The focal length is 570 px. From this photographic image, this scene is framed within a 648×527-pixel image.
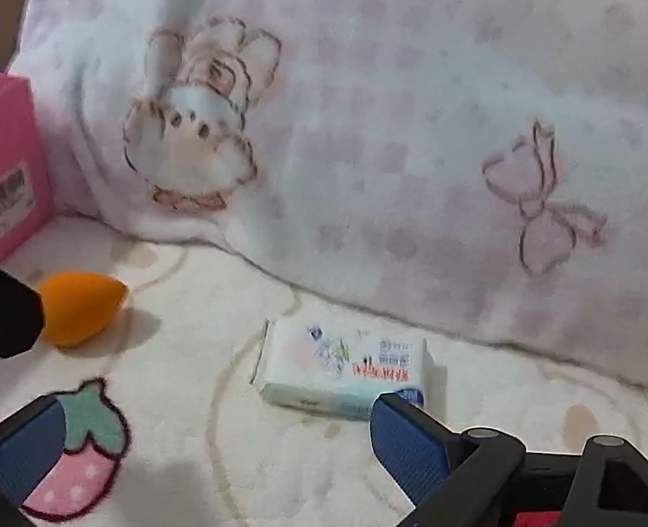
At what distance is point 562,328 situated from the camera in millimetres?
299

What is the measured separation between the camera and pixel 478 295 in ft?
1.017

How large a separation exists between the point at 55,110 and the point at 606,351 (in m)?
0.375

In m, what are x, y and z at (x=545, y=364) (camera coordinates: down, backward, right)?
(0.056, -0.309, 0.129)

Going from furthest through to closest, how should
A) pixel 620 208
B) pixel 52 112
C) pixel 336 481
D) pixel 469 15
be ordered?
pixel 52 112
pixel 469 15
pixel 620 208
pixel 336 481

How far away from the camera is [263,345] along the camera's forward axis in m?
0.291

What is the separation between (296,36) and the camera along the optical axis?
328 millimetres

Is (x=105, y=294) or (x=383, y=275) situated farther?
(x=383, y=275)

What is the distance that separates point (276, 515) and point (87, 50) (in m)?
0.321

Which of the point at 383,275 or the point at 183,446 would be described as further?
the point at 383,275

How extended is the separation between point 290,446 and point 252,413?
2.6 centimetres

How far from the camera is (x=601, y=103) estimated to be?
27.8 cm

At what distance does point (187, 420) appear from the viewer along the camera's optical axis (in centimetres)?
26.3

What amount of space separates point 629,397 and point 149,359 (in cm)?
27.2

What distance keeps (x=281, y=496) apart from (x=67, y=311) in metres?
0.145

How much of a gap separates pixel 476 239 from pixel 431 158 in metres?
0.049

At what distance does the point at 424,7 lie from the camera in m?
0.304

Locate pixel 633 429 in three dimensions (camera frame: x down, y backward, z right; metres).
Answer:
(0.087, -0.275, 0.175)

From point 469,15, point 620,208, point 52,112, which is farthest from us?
point 52,112

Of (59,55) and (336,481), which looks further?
(59,55)

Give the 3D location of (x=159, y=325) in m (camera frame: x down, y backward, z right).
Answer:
(0.035, -0.309, -0.090)

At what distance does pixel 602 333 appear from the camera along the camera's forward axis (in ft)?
0.956

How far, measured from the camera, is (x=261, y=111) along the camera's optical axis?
0.331 metres
